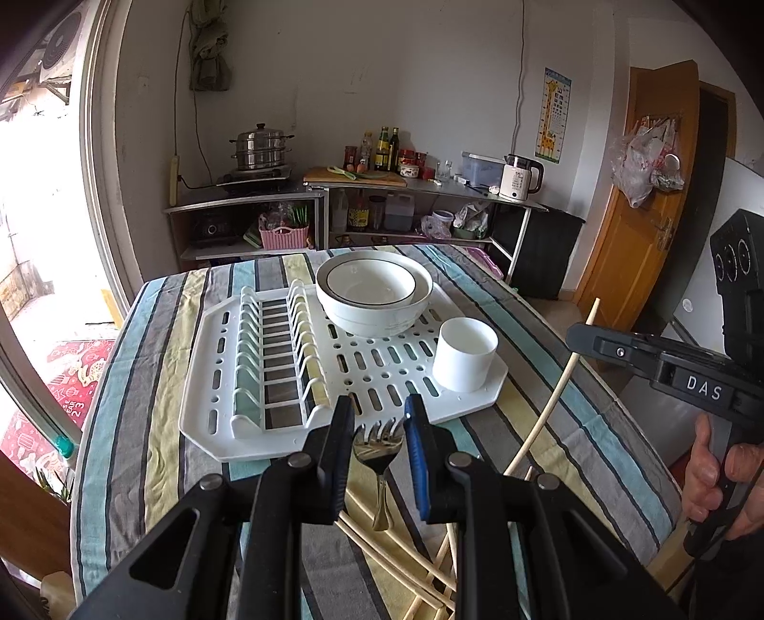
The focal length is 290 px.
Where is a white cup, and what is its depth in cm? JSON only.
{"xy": [468, 343], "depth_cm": 34.2}
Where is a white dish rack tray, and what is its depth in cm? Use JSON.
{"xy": [271, 365], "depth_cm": 34.7}
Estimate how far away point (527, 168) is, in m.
1.133
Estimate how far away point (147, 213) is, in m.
0.849
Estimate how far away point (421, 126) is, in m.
1.344
